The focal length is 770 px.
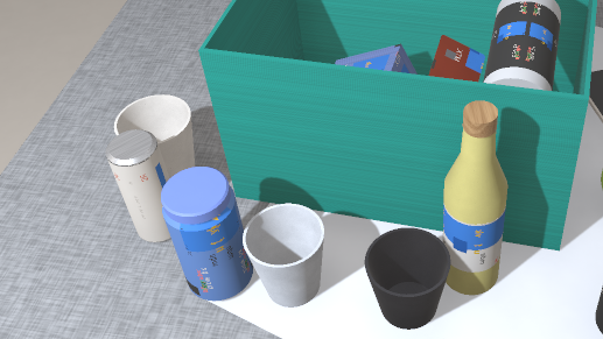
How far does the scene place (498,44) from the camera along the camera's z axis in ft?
2.472

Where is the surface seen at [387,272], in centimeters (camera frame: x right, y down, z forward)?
(9.0, 10.6, 79.9)

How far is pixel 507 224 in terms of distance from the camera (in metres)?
0.819

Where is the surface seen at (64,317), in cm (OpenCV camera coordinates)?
(-24.8, 15.5, 84.5)

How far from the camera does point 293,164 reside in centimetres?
86.0

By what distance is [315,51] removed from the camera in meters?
1.071

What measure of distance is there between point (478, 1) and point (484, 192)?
1.085 feet

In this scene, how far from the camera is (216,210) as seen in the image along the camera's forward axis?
0.741 meters

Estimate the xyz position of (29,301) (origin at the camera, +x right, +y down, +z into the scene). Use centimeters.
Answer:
(-29.0, 14.1, 86.5)

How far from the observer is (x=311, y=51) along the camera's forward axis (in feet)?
3.522

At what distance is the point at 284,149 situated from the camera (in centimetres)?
84.7

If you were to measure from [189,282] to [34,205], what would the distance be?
10.21 inches

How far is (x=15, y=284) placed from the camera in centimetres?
88.3

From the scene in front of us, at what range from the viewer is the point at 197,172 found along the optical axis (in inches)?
30.36
